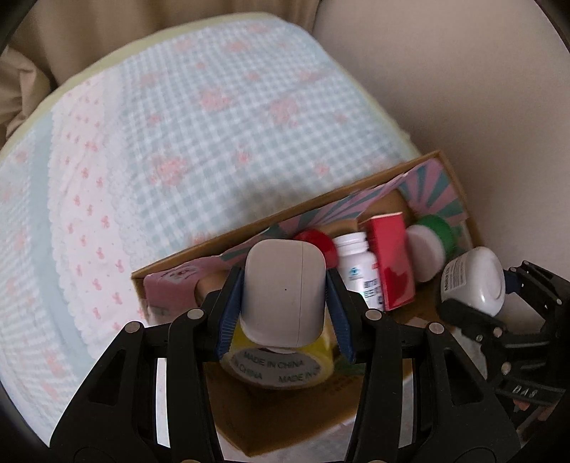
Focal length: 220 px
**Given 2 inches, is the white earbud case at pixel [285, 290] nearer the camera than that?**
No.

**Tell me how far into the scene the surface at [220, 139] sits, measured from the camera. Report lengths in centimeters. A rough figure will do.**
Roughly 25 centimeters.

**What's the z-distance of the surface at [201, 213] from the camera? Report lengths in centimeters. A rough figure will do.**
Roughly 23 centimeters.

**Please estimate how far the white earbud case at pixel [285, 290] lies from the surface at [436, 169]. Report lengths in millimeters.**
Roughly 220 millimeters.

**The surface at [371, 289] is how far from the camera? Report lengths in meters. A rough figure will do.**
Roughly 0.19 meters.

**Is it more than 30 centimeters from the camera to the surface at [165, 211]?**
No.

